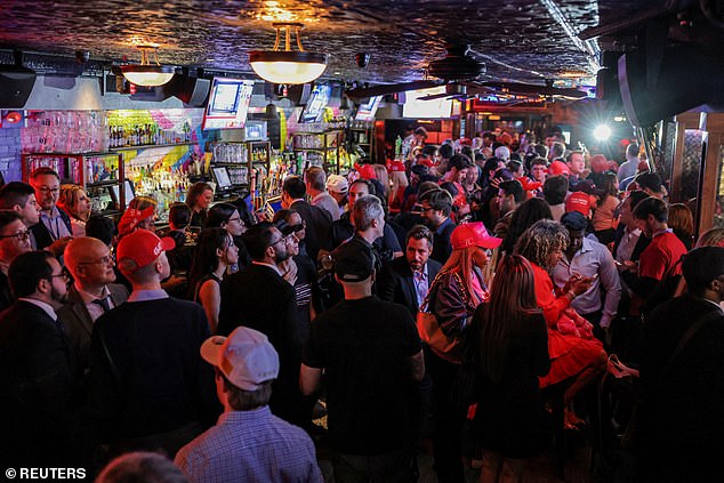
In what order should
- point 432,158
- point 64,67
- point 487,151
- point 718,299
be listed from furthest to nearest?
point 487,151 → point 432,158 → point 64,67 → point 718,299

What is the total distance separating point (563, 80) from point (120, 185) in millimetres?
6828

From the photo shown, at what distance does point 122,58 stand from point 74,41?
1.96 m

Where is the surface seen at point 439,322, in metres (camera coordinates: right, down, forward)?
(0.40, 0.42, 3.83)

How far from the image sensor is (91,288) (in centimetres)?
367

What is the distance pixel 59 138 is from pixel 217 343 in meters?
6.12

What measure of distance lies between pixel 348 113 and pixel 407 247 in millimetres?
11084

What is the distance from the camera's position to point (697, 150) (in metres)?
8.64

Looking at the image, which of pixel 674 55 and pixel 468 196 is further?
pixel 468 196

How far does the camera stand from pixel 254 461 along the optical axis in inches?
86.7

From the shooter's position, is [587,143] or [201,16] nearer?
[201,16]

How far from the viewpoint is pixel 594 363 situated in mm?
4113

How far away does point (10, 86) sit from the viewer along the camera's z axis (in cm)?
621

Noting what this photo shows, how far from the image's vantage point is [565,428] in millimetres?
4531

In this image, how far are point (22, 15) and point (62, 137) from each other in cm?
414

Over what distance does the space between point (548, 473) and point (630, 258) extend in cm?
198

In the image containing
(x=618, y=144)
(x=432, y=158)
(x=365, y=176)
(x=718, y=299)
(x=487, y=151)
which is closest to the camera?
(x=718, y=299)

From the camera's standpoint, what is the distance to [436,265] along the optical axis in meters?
4.62

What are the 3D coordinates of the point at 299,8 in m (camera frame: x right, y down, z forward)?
(-0.29, -1.09, 3.41)

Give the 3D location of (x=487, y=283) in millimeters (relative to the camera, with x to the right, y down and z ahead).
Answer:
(777, 263, 4543)

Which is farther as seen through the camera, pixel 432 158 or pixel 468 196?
pixel 432 158

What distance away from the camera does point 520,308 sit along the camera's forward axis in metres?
3.36

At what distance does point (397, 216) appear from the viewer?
21.7 feet
